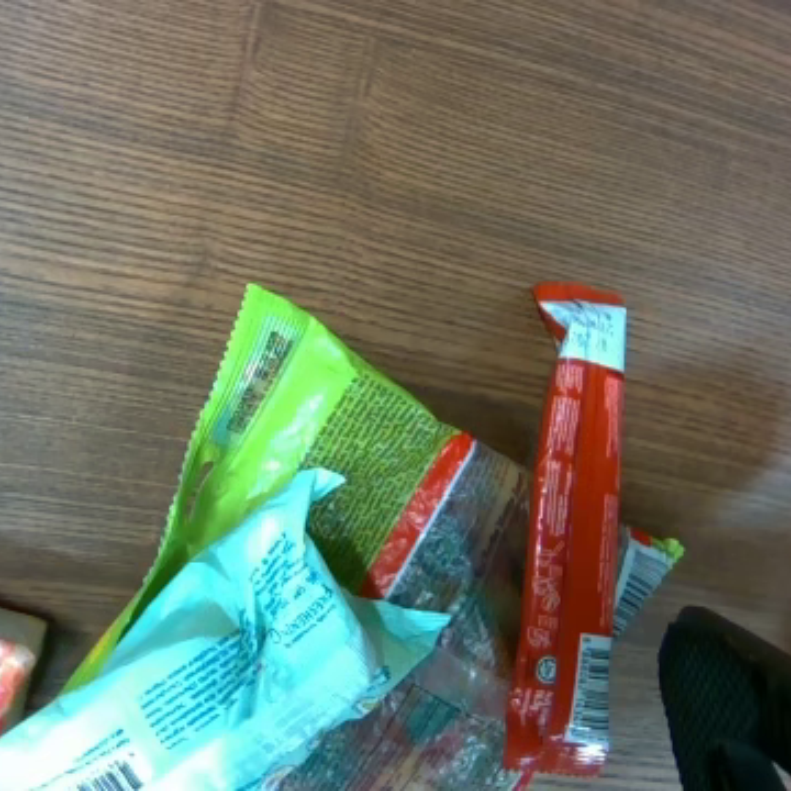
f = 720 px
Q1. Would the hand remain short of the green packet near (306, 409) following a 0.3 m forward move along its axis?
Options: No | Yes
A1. No

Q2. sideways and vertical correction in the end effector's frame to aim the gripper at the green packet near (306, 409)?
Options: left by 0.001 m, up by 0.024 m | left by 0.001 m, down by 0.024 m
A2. left by 0.001 m, down by 0.024 m

